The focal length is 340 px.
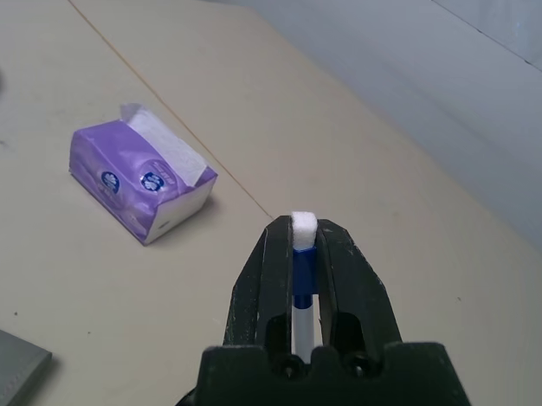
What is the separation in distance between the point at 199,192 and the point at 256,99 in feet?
1.264

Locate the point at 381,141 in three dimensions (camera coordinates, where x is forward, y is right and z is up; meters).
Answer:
(0.872, 0.282, 0.157)

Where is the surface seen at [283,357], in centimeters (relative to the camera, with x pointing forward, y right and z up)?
(6.7, 0.2, -3.0)

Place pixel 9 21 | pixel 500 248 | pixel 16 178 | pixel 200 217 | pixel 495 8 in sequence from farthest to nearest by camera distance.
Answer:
pixel 495 8 > pixel 500 248 > pixel 9 21 > pixel 200 217 > pixel 16 178

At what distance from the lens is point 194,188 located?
0.354 metres

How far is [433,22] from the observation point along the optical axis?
1.131 meters

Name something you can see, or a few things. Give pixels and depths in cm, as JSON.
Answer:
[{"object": "white marker pen", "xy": [299, 280], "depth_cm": 11.7}]

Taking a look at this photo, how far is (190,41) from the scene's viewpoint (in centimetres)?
73.3

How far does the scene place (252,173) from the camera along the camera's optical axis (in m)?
0.518

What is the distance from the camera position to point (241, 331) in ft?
0.248

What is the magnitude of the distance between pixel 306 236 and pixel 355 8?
1.419 meters

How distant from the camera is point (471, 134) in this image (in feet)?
3.938

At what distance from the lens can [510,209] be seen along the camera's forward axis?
1201mm

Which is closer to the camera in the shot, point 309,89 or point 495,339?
point 495,339

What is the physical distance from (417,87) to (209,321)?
4.022 feet

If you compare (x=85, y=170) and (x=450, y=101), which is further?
(x=450, y=101)

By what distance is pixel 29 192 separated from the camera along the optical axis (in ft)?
1.075

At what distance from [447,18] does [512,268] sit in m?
0.834
